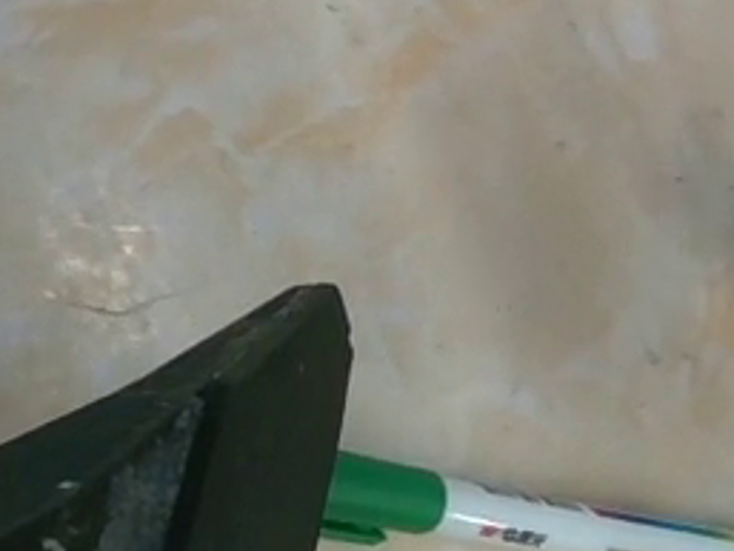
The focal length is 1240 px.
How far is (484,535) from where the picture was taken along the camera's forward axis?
8.87 inches

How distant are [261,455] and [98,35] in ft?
0.321

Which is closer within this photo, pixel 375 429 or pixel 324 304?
pixel 324 304

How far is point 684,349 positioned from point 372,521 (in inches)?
3.59

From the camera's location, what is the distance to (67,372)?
195mm

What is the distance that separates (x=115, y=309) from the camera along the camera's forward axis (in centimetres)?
19.9

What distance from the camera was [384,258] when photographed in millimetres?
226

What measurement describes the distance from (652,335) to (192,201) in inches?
4.25

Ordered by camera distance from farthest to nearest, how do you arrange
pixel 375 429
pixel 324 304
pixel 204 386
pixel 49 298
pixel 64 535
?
pixel 375 429 > pixel 49 298 > pixel 324 304 > pixel 204 386 > pixel 64 535

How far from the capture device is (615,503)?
25.4cm

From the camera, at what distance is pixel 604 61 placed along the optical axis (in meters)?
0.261

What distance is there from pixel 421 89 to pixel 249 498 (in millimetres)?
126

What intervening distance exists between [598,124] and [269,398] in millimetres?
150

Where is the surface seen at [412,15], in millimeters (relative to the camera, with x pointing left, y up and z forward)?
(-9, 49, 233)

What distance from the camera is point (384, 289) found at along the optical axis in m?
0.226

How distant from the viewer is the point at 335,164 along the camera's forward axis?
0.728 ft

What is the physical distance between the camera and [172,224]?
0.672 ft

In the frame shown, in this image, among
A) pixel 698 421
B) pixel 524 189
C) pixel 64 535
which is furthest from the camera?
pixel 698 421

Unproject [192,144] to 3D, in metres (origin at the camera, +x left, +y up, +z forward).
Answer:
(0.027, 0.021, 0.208)

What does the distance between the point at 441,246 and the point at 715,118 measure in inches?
3.45

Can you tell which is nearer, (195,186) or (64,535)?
(64,535)

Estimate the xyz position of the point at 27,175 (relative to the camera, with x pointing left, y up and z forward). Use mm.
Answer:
(48, 15, 193)

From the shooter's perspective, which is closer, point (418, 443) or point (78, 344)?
point (78, 344)
